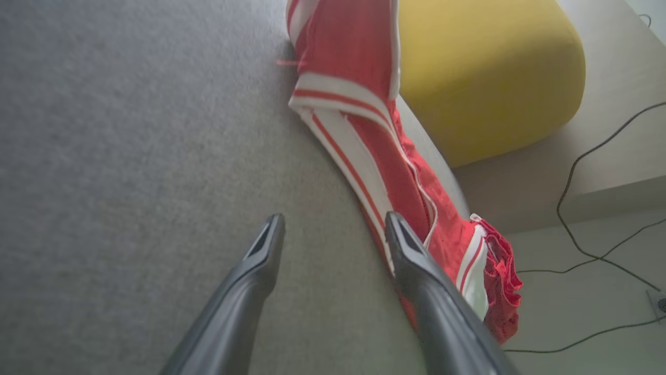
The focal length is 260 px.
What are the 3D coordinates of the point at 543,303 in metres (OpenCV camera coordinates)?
(0.582, 0.289, 0.686)

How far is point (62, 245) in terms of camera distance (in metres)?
0.064

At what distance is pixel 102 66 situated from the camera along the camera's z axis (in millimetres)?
80

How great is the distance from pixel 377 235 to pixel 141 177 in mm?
138

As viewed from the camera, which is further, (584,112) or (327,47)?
(584,112)

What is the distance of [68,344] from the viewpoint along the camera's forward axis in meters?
0.060

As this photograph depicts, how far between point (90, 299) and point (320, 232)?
0.096m

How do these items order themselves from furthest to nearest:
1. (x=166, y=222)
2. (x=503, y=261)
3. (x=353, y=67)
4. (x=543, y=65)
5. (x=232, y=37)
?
1. (x=543, y=65)
2. (x=503, y=261)
3. (x=353, y=67)
4. (x=232, y=37)
5. (x=166, y=222)

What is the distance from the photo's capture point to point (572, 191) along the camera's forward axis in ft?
1.975

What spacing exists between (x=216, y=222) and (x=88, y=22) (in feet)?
0.260

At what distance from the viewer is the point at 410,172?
0.187 meters

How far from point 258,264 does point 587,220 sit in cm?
92.0

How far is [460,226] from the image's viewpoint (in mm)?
274

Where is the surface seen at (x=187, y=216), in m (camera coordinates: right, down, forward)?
(-0.052, 0.006, 0.090)

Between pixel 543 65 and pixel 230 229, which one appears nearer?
pixel 230 229

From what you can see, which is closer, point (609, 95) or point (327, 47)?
point (327, 47)

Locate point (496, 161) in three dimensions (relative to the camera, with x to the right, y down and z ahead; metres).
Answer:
(0.469, -0.109, 0.728)

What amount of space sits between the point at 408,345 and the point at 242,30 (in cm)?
23.9

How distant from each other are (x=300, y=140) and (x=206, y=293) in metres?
0.093

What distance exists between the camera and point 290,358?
0.363ft

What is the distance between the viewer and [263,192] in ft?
0.388

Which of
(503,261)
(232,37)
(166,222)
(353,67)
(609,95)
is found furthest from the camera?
(609,95)

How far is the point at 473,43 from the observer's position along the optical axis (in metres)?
0.546
